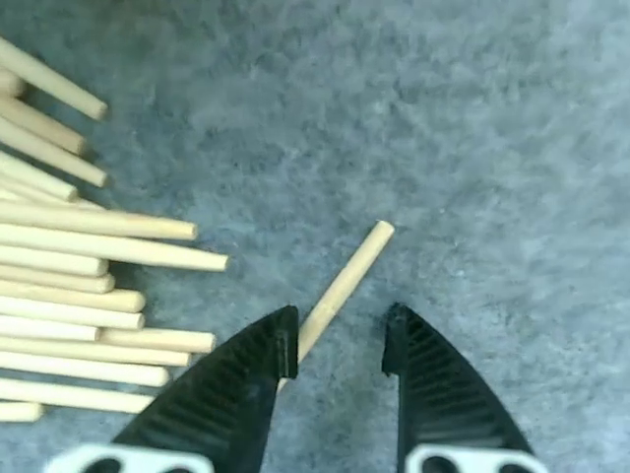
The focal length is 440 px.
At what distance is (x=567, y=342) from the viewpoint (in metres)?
0.12

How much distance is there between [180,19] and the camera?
0.335 feet

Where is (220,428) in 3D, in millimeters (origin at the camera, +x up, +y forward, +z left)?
(-35, 82, 20)

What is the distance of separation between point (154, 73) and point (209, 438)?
0.269 feet

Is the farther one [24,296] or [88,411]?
[88,411]

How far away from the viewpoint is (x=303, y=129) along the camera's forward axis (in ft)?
0.35

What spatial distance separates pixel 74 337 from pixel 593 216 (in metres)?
0.14

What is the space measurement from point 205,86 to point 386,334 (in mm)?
78

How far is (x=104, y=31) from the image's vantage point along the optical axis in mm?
104

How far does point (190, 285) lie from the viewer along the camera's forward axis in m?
0.12

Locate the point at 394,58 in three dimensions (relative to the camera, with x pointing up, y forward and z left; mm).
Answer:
(40, 101, -15)

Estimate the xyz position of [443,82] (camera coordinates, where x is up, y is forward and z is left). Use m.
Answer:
(0.035, 0.102, -0.027)

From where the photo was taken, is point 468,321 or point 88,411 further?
point 88,411

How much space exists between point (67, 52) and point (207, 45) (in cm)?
3.5

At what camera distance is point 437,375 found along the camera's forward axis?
95mm

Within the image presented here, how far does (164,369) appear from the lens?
0.418 ft

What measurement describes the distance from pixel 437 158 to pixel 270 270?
0.05 m

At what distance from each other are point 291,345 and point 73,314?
5.8 centimetres

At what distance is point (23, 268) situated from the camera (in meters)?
0.11

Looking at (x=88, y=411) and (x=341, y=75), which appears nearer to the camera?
(x=341, y=75)

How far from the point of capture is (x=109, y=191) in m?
0.12
